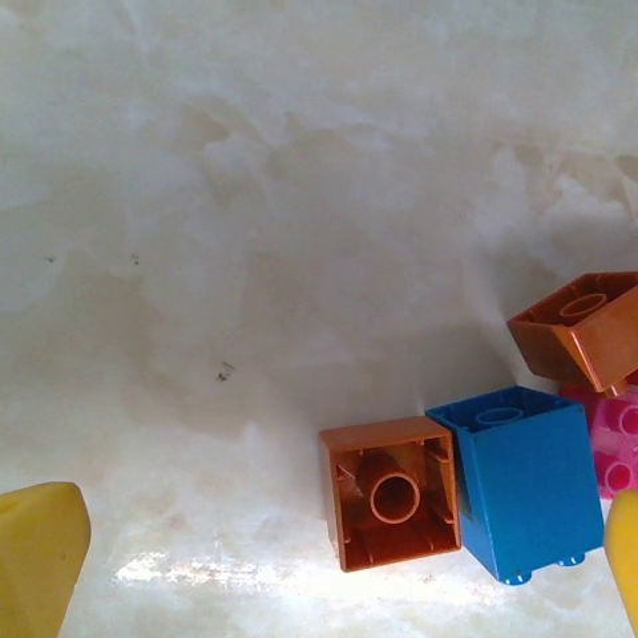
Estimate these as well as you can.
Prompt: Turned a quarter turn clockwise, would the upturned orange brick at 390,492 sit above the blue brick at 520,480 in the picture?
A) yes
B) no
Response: A) yes

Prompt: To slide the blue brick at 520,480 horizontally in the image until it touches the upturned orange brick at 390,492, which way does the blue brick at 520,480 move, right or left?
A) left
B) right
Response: A) left

